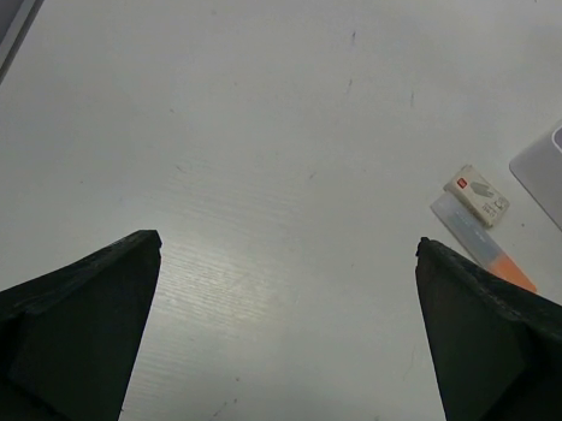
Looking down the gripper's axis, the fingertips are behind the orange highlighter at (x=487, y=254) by 0.14 meters.
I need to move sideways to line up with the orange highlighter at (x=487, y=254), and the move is 0.17 meters right.
